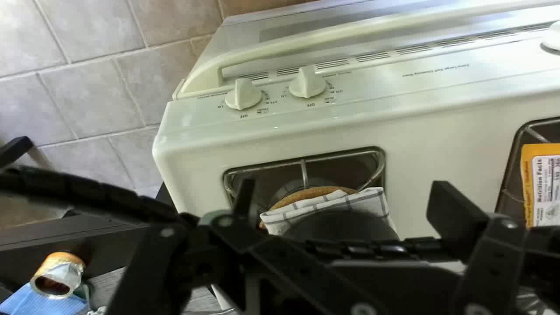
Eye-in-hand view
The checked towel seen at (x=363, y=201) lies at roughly 369 mm from the camera.
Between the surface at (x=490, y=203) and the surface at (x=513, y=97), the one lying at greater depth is the surface at (x=490, y=203).
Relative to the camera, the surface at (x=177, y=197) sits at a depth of 444 mm.
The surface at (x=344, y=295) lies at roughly 73 mm from the camera.
